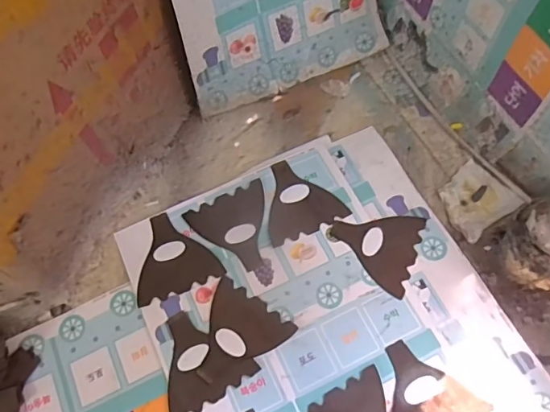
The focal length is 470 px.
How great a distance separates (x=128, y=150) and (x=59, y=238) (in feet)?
0.557

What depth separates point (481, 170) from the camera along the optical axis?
2.524ft

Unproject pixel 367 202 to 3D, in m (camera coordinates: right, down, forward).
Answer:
(0.150, -0.006, 0.758)

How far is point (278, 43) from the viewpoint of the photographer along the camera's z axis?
813mm

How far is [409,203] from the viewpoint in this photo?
76.0cm

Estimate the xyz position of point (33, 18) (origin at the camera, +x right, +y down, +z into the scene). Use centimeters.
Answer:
(-25.4, -19.8, 49.1)

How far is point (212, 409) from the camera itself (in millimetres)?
643

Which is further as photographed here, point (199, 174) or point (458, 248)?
point (199, 174)

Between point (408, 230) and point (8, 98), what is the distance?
572mm

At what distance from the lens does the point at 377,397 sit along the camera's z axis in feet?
2.090

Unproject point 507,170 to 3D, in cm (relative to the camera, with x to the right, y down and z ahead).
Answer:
(38.2, -5.8, 76.7)

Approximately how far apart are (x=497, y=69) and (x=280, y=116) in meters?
0.354

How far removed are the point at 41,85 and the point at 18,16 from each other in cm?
8.6

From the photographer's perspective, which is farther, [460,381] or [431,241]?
[431,241]

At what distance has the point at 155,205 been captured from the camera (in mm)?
774

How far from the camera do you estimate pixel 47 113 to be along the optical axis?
0.562 metres

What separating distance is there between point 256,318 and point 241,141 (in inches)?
12.15

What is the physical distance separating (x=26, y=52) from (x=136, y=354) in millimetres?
424

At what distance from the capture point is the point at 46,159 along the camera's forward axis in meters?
0.589

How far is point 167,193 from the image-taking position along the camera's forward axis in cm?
78.7

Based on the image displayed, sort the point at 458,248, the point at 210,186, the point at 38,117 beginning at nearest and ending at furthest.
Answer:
the point at 38,117
the point at 458,248
the point at 210,186

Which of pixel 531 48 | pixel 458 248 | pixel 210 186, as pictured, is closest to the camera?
pixel 531 48

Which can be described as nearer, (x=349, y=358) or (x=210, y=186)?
(x=349, y=358)
